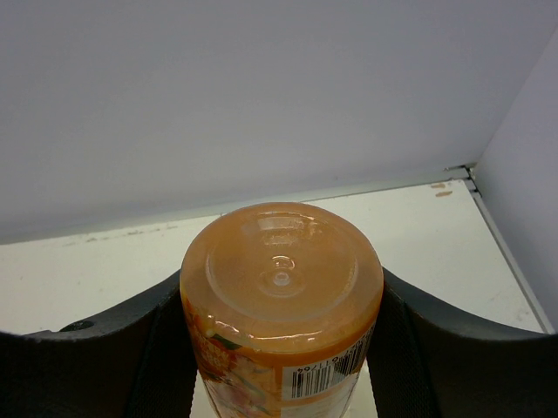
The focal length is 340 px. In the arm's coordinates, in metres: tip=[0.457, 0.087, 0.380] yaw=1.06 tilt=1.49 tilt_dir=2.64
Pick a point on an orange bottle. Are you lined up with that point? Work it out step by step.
Orange bottle: at (281, 279)
Spot straight below the gripper: (282, 255)
Error right in the picture: about 0.003 m
Error up in the picture: about -0.028 m
Picture right, in the arm's axes = (cos(yaw), sin(yaw)) = (cos(1.06), sin(1.06)) = (0.489, 0.872)
Picture up, in the arm's axes = (-sin(yaw), cos(yaw)) = (-0.872, 0.489)
Move = error right * picture right + error up * picture up = 0.003 * (0.489, 0.872) + (-0.028) * (-0.872, 0.489) = (0.026, -0.011) m
New position = tip + move = (0.457, 0.087) + (0.026, -0.011) = (0.483, 0.076) m
Length of the move = sqrt(0.026^2 + (-0.011)^2) = 0.028 m
Lined up (within 0.02 m)? 0.028 >= 0.02, so no
